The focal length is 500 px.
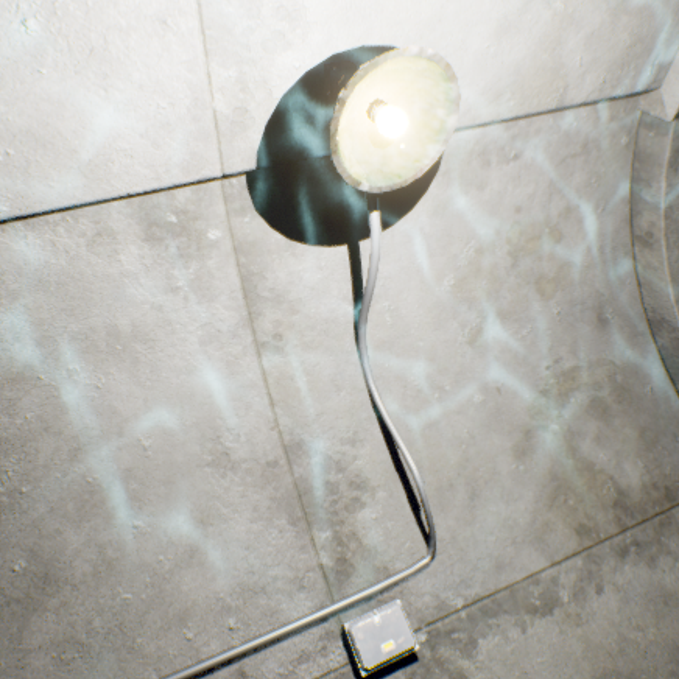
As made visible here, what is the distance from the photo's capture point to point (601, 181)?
3097mm

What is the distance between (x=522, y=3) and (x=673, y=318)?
2.11 metres

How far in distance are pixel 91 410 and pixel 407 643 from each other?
6.01ft

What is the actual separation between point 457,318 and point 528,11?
151 cm

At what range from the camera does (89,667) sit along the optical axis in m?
2.23

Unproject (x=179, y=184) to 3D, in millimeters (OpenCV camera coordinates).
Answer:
(-669, -648, 2013)

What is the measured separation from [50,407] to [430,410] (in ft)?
6.46

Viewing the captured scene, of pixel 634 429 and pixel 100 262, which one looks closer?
pixel 100 262

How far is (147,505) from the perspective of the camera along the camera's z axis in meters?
2.42

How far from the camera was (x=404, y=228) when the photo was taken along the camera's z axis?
2684 millimetres

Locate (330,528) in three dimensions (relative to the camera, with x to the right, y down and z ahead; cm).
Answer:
(-5, 98, 263)

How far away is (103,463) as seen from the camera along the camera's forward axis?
2356 millimetres

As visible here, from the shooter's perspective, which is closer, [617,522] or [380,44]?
[380,44]

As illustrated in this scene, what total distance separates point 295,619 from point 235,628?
28cm

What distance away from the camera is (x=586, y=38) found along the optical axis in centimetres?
237

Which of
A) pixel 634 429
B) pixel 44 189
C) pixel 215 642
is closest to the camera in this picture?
pixel 44 189

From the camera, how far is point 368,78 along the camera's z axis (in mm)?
1610

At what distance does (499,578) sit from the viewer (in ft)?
8.90

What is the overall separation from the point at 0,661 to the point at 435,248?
9.39 ft

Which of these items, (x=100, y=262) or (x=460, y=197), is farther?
(x=460, y=197)

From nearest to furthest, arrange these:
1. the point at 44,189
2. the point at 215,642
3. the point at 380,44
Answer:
the point at 44,189 → the point at 380,44 → the point at 215,642

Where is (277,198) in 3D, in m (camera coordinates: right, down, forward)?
(-0.30, -0.68, 2.34)

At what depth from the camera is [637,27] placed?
2450 millimetres
